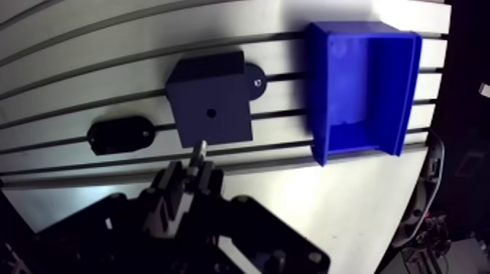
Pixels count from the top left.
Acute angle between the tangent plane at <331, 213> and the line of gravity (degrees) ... 90
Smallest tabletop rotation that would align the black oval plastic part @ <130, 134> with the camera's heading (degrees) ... 89
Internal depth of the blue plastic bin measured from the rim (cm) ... 7.0
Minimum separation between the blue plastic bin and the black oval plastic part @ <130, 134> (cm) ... 19.5
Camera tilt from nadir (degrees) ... 33
